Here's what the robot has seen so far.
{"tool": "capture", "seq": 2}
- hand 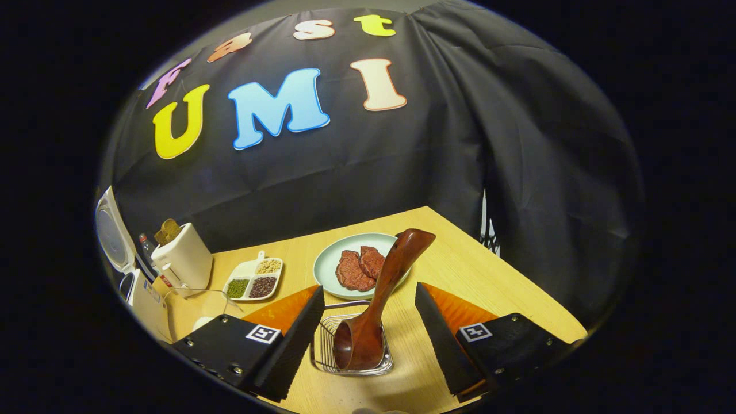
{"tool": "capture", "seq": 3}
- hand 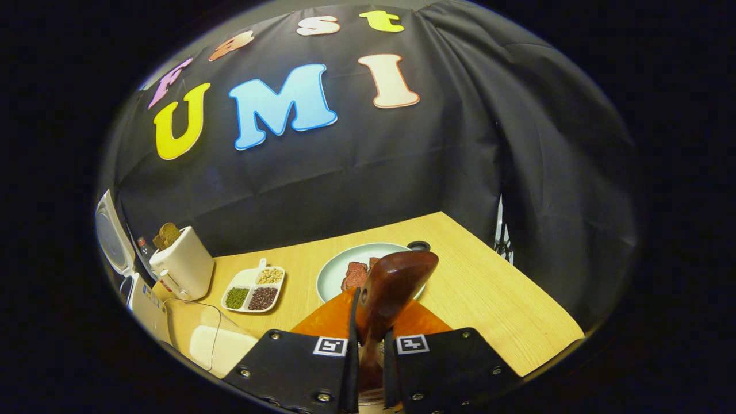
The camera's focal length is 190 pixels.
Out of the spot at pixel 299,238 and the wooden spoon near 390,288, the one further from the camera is the spot at pixel 299,238.
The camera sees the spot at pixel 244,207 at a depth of 52.0 centimeters.
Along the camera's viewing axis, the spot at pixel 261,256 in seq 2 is 41.7 centimeters out.
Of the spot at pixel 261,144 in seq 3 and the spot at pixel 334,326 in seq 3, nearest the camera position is the spot at pixel 334,326 in seq 3.
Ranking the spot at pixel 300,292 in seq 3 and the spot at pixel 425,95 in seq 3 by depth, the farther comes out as the spot at pixel 425,95 in seq 3.
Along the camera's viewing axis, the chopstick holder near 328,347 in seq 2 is 18.4 centimeters out.
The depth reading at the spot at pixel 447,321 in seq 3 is 20.6 centimeters.
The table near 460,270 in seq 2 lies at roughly 30.0 centimeters from the camera.
